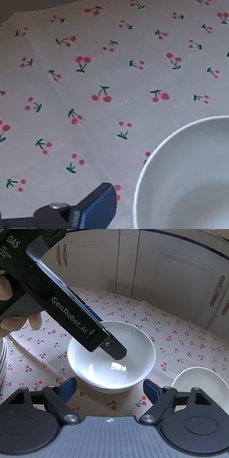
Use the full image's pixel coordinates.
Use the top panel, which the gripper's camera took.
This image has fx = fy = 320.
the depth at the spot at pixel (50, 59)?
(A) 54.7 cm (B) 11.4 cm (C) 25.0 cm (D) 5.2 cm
(C)
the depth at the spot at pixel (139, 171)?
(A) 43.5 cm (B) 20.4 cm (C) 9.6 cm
(B)
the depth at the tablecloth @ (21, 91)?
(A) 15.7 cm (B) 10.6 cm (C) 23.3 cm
(C)
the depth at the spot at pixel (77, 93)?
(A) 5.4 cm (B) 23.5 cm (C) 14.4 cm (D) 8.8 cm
(B)
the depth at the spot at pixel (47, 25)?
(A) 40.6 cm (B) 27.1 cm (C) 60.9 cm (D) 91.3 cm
(B)
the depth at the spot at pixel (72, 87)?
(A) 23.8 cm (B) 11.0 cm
(A)
